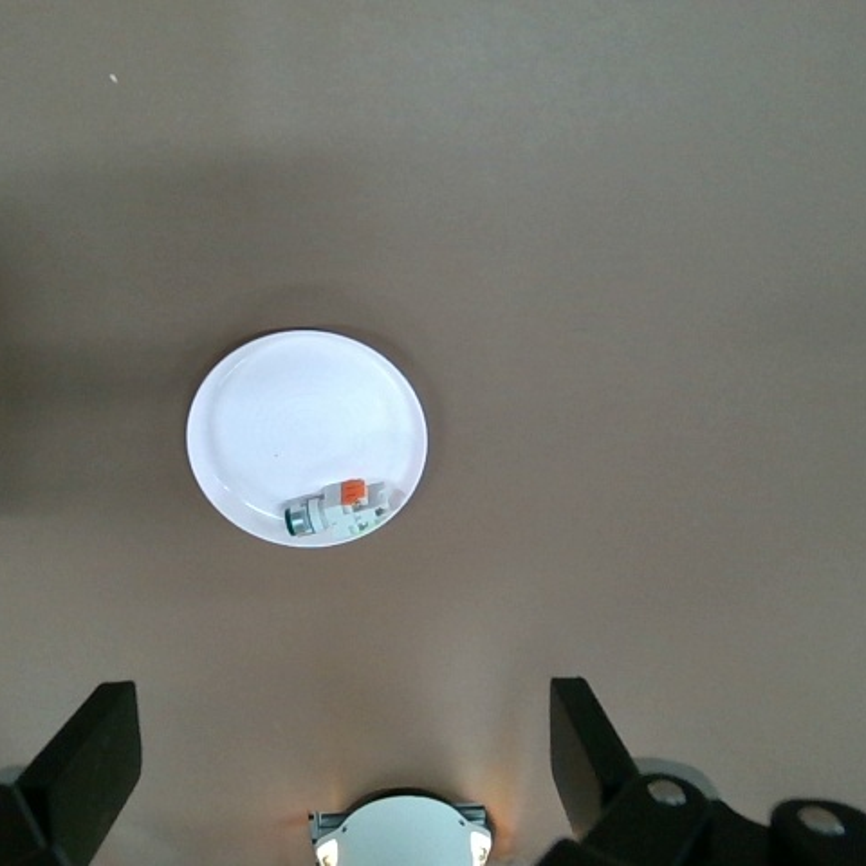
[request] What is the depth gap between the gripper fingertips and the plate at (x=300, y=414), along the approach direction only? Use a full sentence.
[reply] Moving straight along its axis, the tool tip reaches the level of the plate at (x=300, y=414) after 38.6 cm.
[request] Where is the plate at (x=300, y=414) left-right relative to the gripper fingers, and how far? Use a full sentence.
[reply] Measured sideways from the fingers, the position of the plate at (x=300, y=414) is 5.5 cm left.
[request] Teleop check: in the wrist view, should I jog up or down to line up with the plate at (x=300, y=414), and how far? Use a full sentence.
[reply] To line the gripper up with the plate at (x=300, y=414) in its own frame, it must move 3.2 cm up.
